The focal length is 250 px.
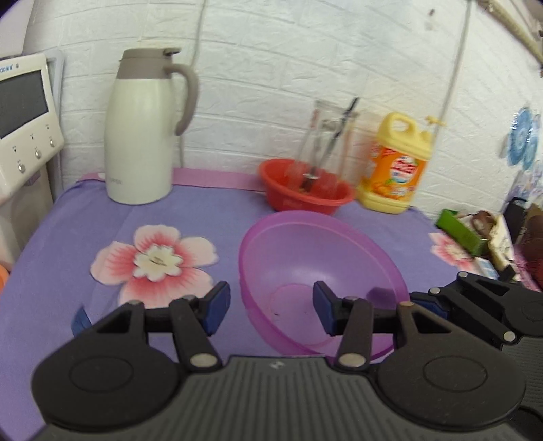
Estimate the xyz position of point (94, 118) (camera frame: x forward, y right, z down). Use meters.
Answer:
(0.377, -0.377, -0.217)

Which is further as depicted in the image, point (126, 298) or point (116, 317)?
point (126, 298)

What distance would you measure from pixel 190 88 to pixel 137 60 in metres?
0.100

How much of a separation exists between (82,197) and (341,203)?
458 mm

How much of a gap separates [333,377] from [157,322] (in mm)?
69

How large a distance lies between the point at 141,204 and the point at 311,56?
431 millimetres

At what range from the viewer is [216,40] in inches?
14.59

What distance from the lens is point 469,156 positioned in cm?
69.9

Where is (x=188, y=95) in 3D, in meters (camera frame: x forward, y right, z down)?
(0.316, -0.132, -0.188)

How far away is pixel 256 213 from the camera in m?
0.439

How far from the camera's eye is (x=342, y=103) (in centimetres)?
51.0

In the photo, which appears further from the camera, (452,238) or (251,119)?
(452,238)

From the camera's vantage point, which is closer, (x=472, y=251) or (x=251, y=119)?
(x=251, y=119)

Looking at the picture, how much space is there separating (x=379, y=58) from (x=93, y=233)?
0.656 meters

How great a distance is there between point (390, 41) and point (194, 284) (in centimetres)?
63.1

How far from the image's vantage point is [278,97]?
0.472m

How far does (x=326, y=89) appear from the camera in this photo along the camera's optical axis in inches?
18.97

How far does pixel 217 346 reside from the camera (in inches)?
8.63

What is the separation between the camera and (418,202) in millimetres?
754

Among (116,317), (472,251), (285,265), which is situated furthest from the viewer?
(472,251)

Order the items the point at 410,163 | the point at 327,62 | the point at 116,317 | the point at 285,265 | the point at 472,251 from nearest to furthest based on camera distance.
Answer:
1. the point at 116,317
2. the point at 285,265
3. the point at 327,62
4. the point at 410,163
5. the point at 472,251

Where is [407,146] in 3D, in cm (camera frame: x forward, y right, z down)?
(48.7, 27.9, -17.4)

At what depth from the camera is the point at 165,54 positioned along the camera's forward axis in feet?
0.935
